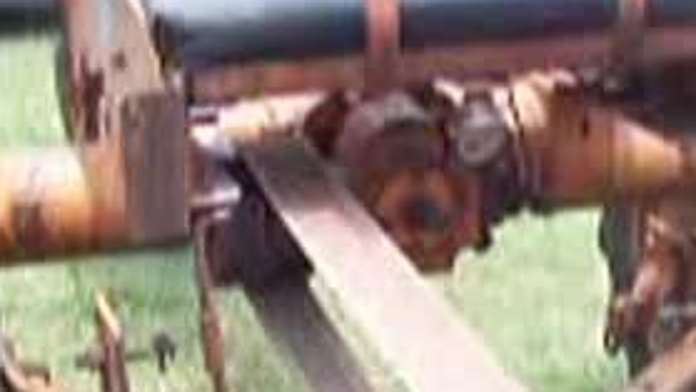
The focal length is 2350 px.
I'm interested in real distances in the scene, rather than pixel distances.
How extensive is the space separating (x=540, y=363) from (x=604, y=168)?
5.10ft

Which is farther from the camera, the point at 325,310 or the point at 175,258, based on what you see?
the point at 175,258

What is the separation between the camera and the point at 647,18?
339 centimetres

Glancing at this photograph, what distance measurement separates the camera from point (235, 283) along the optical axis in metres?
3.67

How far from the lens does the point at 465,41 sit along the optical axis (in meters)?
3.34

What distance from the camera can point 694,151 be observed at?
3683 mm

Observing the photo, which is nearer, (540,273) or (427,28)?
(427,28)

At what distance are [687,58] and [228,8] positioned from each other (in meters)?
0.70

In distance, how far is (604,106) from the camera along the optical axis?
3.77 metres

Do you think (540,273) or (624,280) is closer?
(624,280)

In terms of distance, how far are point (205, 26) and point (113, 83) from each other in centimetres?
23

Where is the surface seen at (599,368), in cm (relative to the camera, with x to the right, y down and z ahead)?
(55, 38, 519)

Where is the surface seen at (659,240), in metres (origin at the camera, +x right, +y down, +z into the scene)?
(0.54, 0.08, 4.08)

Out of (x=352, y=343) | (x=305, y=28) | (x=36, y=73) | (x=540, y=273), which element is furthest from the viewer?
(x=36, y=73)

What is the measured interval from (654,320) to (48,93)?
4824 millimetres

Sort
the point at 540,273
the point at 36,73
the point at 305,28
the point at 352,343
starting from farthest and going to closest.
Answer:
the point at 36,73 → the point at 540,273 → the point at 352,343 → the point at 305,28

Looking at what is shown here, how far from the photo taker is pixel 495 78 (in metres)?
3.54

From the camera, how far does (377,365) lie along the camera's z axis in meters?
4.59

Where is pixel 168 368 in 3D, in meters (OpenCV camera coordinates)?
(-0.39, 0.37, 5.05)

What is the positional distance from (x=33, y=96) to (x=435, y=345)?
5767mm

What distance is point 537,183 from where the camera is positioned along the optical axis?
376 cm

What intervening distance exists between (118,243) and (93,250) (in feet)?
0.14

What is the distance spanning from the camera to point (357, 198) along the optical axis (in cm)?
361
